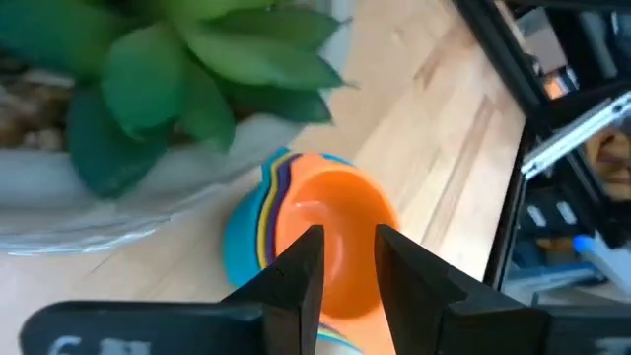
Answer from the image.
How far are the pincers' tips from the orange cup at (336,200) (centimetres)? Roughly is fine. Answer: 7
